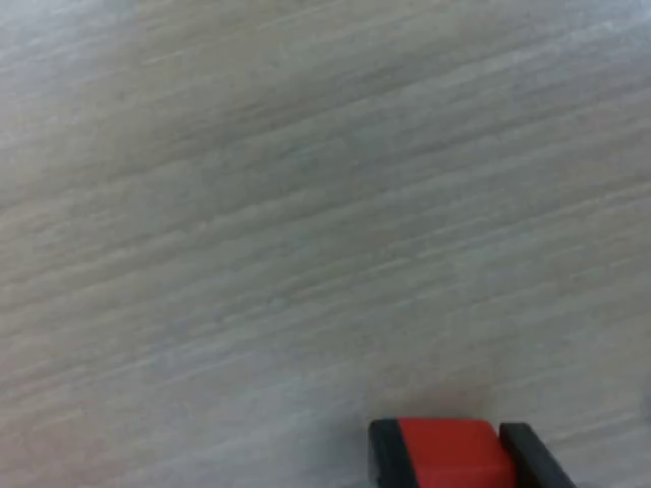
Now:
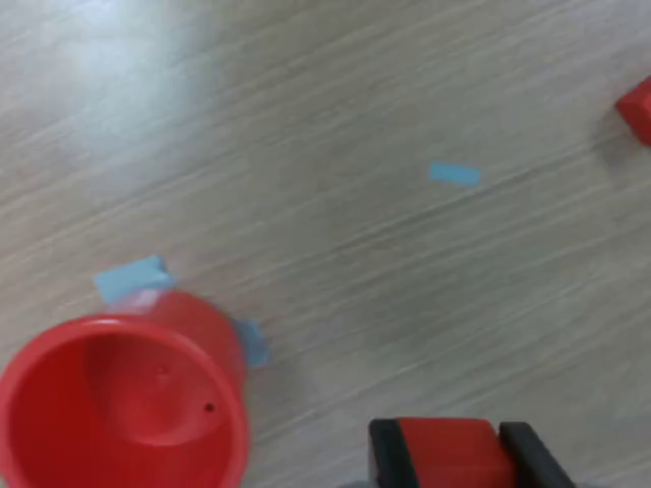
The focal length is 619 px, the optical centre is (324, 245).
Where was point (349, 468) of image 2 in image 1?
out of view
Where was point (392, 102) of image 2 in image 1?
[321, 319]
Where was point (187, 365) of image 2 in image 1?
out of view
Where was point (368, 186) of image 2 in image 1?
[273, 447]
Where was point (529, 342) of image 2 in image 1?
out of view
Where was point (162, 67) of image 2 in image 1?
out of view
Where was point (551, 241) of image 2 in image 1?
out of view
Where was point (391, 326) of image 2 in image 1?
out of view
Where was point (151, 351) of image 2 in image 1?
out of view
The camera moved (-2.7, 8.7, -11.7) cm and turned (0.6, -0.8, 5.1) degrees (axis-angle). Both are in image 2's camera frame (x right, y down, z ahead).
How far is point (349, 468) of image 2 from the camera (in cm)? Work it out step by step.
In image 1: out of view, so can't triangulate
Depth ≈ 31.9 cm
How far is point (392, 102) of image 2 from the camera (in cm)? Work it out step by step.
In image 1: (321, 319)
Lens distortion: small
With the camera's turn undone = (321, 319) rotated by (-0.6, 0.8, -5.1) degrees = (337, 325)
Disparity in y = 325 - 102 = 223 px
Pixels from centre = 325 - 245 = 80 px
Depth = (focal length · move down - pixels from centre · move ahead) / disparity = (619 · 8.7 - 80 · (-11.7)) / 223 = (5385.3 - (-936)) / 223 = 6321.3 / 223 = 28.3 cm
